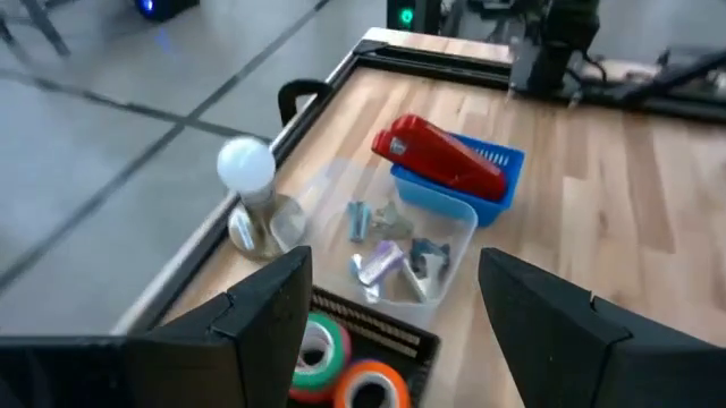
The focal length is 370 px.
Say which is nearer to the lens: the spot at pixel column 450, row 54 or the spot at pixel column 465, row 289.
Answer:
The spot at pixel column 465, row 289
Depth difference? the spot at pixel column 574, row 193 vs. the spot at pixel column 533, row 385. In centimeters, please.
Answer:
~43.8 centimeters
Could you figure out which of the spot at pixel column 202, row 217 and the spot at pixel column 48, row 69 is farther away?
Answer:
The spot at pixel column 48, row 69
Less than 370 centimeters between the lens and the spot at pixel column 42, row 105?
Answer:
Yes
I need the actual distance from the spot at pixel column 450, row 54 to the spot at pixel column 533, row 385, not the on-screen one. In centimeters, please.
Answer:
~83.6 centimeters
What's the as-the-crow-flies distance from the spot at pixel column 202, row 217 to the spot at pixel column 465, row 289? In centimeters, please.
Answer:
~144.9 centimeters
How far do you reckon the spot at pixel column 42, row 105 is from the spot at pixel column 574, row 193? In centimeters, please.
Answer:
~294.7 centimeters
